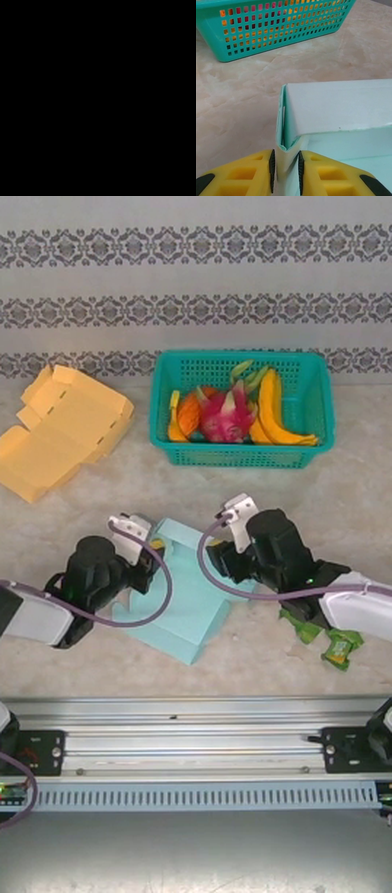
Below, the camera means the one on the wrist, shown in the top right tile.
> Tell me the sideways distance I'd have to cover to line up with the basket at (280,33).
left 1.1 cm
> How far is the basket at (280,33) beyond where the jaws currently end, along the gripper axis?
24.0 cm
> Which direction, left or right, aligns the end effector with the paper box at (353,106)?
right
